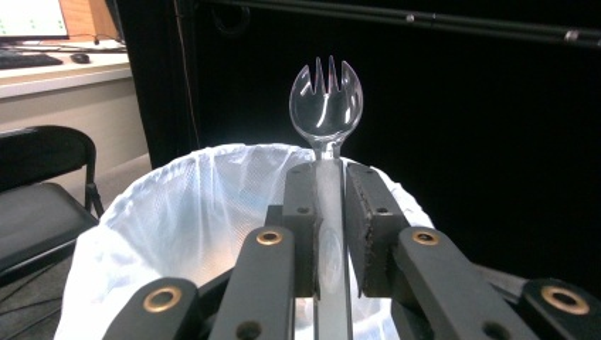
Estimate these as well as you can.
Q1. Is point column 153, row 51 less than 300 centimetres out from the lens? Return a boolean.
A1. True

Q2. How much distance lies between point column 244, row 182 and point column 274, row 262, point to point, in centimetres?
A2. 28.1 centimetres.

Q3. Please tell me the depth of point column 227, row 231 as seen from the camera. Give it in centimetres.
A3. 35.4 centimetres.

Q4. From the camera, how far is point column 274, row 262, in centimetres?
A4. 6.2 centimetres.

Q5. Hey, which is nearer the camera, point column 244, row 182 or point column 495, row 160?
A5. Point column 244, row 182.

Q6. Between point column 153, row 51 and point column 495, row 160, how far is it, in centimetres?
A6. 137.3 centimetres.

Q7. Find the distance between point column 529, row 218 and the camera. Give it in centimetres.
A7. 116.8 centimetres.

